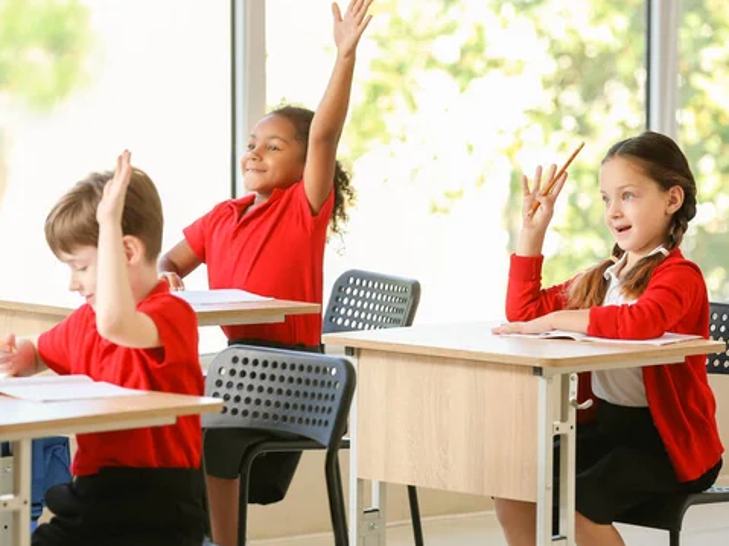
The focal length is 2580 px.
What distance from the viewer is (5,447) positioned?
438 centimetres

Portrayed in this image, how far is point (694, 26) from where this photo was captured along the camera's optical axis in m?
8.98

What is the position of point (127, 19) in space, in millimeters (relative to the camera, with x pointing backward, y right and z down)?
(-7043, -647, -693)

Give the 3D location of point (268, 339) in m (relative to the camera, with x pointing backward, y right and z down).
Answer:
(-6.12, -0.23, 0.16)

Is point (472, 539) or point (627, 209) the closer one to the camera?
point (627, 209)

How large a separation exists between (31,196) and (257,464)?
1.44 meters

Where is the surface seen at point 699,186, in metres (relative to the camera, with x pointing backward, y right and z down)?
(-9.03, 1.17, -0.30)

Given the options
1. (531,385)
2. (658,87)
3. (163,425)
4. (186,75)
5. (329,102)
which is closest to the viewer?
(163,425)

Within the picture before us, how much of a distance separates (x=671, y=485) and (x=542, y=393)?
0.65 meters

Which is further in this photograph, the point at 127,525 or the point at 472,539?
the point at 472,539

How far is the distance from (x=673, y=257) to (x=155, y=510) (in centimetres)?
177

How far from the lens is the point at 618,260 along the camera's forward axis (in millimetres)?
5605

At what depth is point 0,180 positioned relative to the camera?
675 centimetres

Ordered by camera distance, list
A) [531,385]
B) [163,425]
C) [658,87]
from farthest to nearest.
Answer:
[658,87], [531,385], [163,425]

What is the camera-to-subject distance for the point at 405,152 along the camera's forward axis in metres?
7.93

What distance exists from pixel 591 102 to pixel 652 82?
13.2 inches

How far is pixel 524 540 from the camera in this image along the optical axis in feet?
17.6

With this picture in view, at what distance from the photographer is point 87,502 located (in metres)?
4.00

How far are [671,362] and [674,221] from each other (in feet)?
1.79

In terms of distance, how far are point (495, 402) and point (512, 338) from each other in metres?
0.36

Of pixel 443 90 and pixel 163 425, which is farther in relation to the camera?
pixel 443 90

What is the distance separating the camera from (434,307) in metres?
8.14

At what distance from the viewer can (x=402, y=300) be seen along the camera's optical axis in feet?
20.5
